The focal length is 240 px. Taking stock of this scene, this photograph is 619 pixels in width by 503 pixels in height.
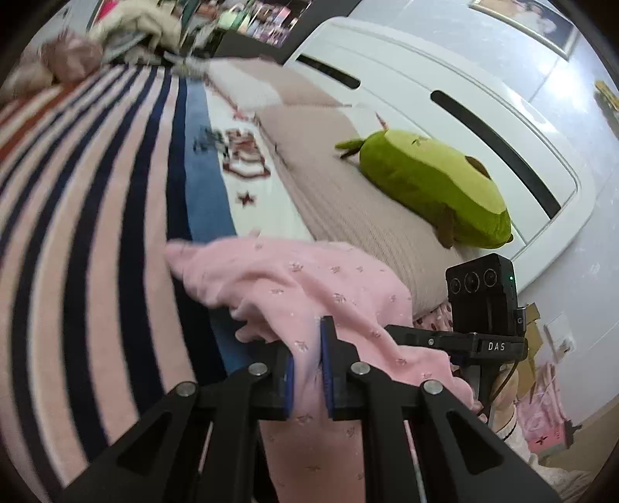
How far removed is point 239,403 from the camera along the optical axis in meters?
0.063

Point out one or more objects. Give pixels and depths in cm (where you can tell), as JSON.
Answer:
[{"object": "striped blanket", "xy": [97, 194]}, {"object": "soft pink printed garment", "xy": [294, 279], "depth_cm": 12.8}]

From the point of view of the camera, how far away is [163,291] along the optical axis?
201 mm

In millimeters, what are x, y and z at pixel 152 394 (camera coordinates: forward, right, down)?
(138, -125, 106)

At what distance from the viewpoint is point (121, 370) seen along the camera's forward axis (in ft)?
0.436

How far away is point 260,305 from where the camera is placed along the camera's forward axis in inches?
4.45

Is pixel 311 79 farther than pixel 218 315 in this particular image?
Yes

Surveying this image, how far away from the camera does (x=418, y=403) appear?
0.213 ft

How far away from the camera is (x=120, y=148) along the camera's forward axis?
27.7 cm

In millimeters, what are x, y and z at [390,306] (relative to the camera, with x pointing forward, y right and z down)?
(162, 59, 32)

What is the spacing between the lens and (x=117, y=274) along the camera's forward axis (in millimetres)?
179

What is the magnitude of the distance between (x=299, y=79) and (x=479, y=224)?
902 mm

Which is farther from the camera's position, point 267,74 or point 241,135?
point 267,74

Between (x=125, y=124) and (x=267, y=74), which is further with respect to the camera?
(x=267, y=74)

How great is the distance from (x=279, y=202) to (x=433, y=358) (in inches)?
13.36

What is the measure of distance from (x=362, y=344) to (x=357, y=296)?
28 millimetres

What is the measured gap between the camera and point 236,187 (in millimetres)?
365
